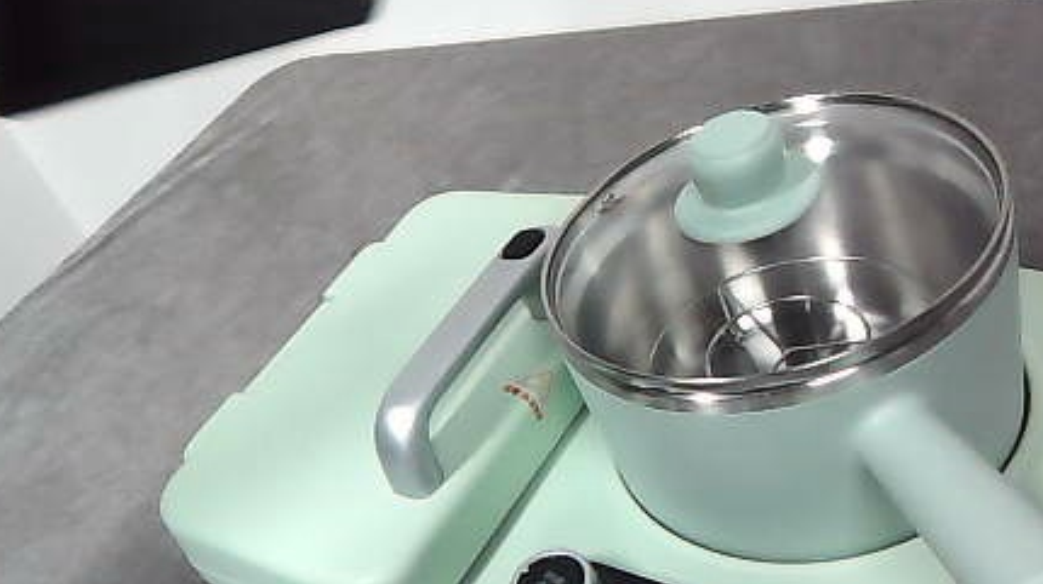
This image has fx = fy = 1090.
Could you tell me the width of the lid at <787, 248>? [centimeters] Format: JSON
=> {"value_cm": 10}
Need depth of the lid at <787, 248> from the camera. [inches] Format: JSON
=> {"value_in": 15}
